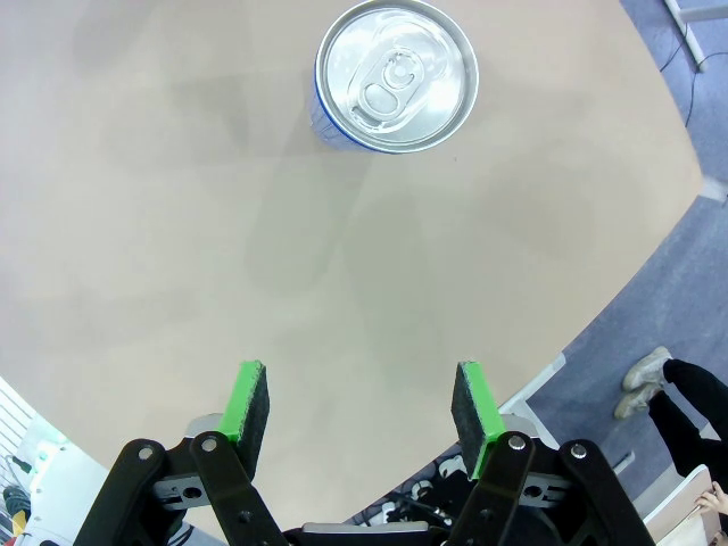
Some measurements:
Input: Can you tell if the point at (224, 43) is closer to the camera than the point at (350, 462)?
Output: Yes
Input: Can you tell if the point at (645, 283) is closer to the camera than the point at (415, 373)?
Output: No
Input: Let me check the distance from the point at (618, 121) to the point at (224, 43). No need to be exact.
Output: 292 mm
Input: How far apart are the point at (350, 462) and the point at (645, 283) in real space, point to point? No need to be exact.
Output: 1539 mm
Input: What distance is the point at (618, 121) from the camera at? No need to be exact.
Output: 265 mm
Input: If I'm looking through this camera, how far away is the point at (106, 382)? No need to be exact.
Output: 267 mm
Input: How far is the point at (457, 269) from me, looking through this camera? No need to be exact.
Output: 282 mm
